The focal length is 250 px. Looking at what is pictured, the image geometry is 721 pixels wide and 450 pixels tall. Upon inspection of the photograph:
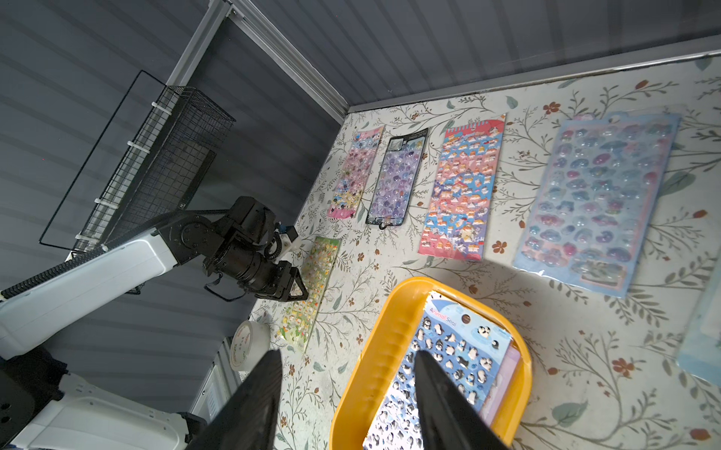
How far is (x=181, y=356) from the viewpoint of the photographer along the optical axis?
67.1 centimetres

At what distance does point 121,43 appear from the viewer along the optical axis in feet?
1.599

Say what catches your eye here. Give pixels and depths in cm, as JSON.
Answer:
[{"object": "tape roll", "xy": [249, 345], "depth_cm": 55.0}, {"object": "blue penguin sheet", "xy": [456, 351], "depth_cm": 29.0}]

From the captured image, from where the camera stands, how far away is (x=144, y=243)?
33.2cm

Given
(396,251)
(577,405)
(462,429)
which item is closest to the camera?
(462,429)

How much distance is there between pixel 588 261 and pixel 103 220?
0.798 meters

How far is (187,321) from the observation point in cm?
66.2

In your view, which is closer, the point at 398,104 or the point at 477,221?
the point at 477,221

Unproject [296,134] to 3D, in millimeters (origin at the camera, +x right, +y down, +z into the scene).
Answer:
(-153, -236, 738)

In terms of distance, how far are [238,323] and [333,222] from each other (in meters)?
0.431

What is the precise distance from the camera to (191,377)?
0.698 meters

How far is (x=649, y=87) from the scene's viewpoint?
278 mm

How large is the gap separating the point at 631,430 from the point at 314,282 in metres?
0.462

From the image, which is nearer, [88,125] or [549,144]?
[549,144]

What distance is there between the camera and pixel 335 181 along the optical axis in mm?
653

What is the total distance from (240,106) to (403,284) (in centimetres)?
58.1

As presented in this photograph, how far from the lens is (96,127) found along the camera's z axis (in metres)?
0.491

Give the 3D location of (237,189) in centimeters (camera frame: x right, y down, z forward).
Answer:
(-29.6, -7.7, 67.3)
